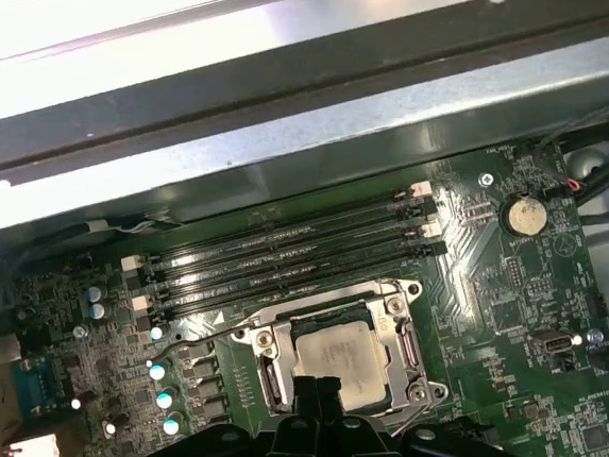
Question: Say whether the spot at (599, 239) is located less than 12 cm from the camera that shot this. Return a boolean.
Answer: False

Question: distance from camera to the spot at (400, 86)?
Answer: 7.5 cm

Question: Now determine: the spot at (135, 179) or the spot at (220, 225), which is farther from the camera?
Answer: The spot at (220, 225)

Question: The spot at (506, 49) and the spot at (271, 436): which of them is farther from the lens?
Answer: The spot at (271, 436)

Question: If you stretched a string from the spot at (271, 436) straight to the spot at (400, 86), how long would it be?
Answer: 9.3 cm

Question: What is the distance between the camera and the spot at (200, 175)?
Answer: 7.4 cm

